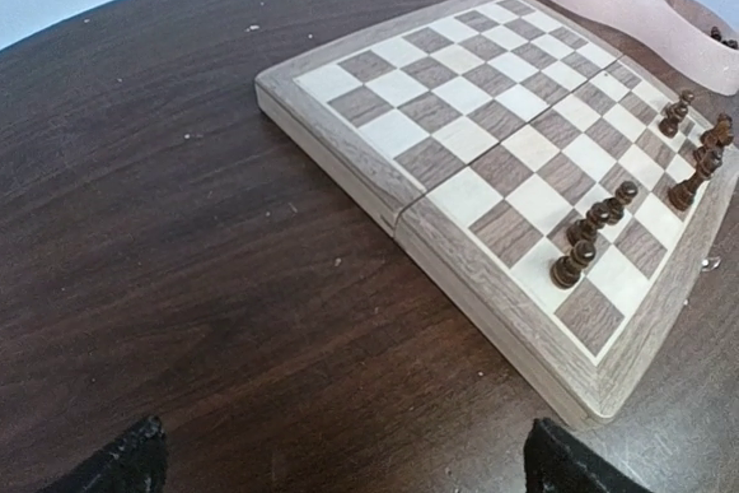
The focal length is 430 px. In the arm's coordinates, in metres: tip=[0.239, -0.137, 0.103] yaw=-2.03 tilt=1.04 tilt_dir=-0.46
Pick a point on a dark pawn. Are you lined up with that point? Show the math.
Dark pawn: pixel (565, 273)
Going straight down, the gripper lands at: (346, 467)
Gap right in the image ~ 0.104 m
Gap up in the image ~ 0.077 m
Image right, in the arm's axes = (cos(yaw), sin(yaw)) = (cos(-2.03), sin(-2.03)) = (-0.443, -0.896)
Image up, in the arm's axes = (-sin(yaw), cos(yaw)) = (0.896, -0.443)
Move = gap right * image right + gap up * image up = 0.104 * (-0.443, -0.896) + 0.077 * (0.896, -0.443) = (0.023, -0.127) m
New position = tip + move = (0.239, -0.137) + (0.023, -0.127) = (0.262, -0.264) m
Length of the move = sqrt(0.023**2 + (-0.127)**2) = 0.129 m
Lined up (within 0.02 m)? 0.129 >= 0.02, so no
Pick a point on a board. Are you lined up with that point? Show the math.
Board: pixel (472, 117)
Going straight down, the gripper lands at: (346, 467)
Gap right in the image ~ 0.077 m
Gap up in the image ~ 0.189 m
Image right, in the arm's axes = (cos(yaw), sin(yaw)) = (cos(-2.03), sin(-2.03)) = (-0.443, -0.896)
Image up, in the arm's axes = (-sin(yaw), cos(yaw)) = (0.896, -0.443)
Move = gap right * image right + gap up * image up = 0.077 * (-0.443, -0.896) + 0.189 * (0.896, -0.443) = (0.135, -0.153) m
New position = tip + move = (0.239, -0.137) + (0.135, -0.153) = (0.374, -0.290) m
Length of the move = sqrt(0.135**2 + (-0.153)**2) = 0.204 m
Lined up (within 0.02 m)? 0.204 >= 0.02, so no
